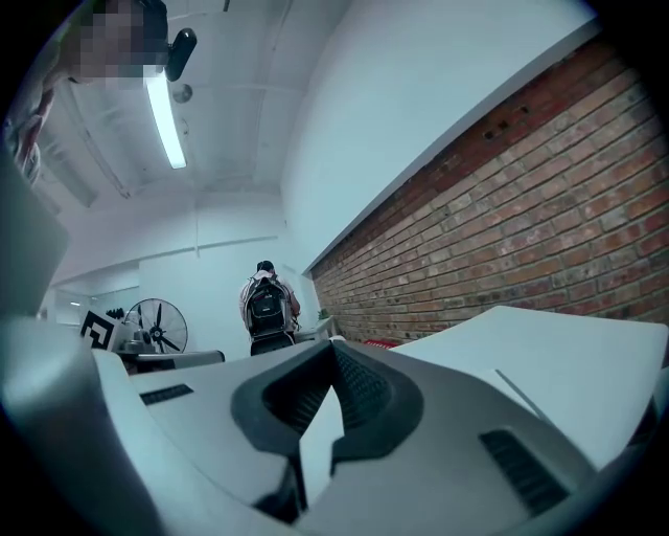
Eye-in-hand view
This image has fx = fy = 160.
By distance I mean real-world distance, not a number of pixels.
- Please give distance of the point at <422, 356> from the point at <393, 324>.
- roughly 65.4cm
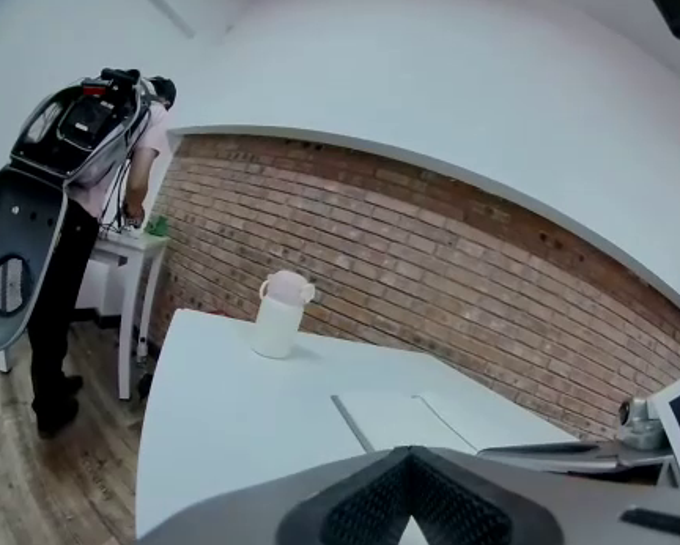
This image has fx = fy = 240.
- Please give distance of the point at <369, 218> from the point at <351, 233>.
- roughly 9.7cm
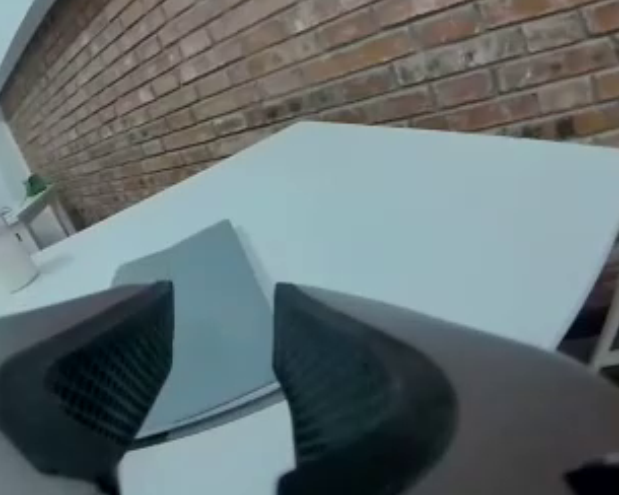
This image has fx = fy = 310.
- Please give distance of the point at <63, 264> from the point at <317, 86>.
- roughly 60.1cm
